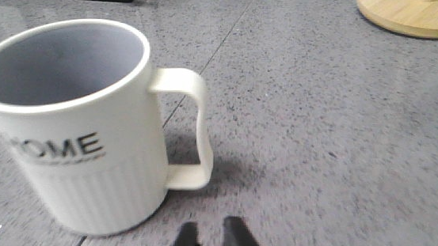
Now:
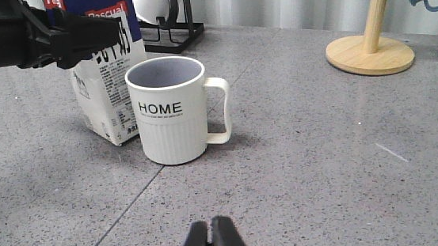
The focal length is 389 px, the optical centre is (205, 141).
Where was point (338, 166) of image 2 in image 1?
[424, 241]
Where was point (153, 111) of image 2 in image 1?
[37, 152]
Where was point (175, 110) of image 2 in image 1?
[86, 149]
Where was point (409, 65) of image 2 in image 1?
out of view
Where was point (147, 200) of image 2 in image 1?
out of view
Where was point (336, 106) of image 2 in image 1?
[389, 98]
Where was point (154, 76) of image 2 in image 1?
[52, 60]
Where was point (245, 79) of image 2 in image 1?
[232, 46]
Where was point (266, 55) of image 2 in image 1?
[263, 5]
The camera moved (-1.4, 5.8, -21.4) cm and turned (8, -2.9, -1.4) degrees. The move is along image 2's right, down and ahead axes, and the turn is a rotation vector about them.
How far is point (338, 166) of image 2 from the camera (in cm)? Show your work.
Same point in image 1: (424, 241)
Lens distortion: small
Corrected for the turn = (424, 241) rotated by (-8, 2.9, 1.4) degrees = (459, 312)
Shift in y = 312 - 166 = 146 px
Pixels from centre = 312 - 141 = 171 px
Depth = (focal length * move down - pixels from centre * move ahead) / shift = (389 * 5.8 - 171 * (-21.4)) / 146 = (2256.2 - (-3659.4)) / 146 = 5915.6 / 146 = 40.5 cm
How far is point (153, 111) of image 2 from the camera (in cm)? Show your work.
Same point in image 1: (37, 152)
Lens distortion: small
Corrected for the turn = (37, 152) rotated by (-8, 2.9, 1.4) degrees = (57, 202)
Shift in x = 57 - 153 = -96 px
Pixels from centre = 57 - 205 = -148 px
Depth = (focal length * move right - pixels from centre * move ahead) / shift = (389 * (-1.4) - (-148) * (-21.4)) / (-96) = (-544.6 - 3167.2) / (-96) = -3711.8 / (-96) = 38.7 cm
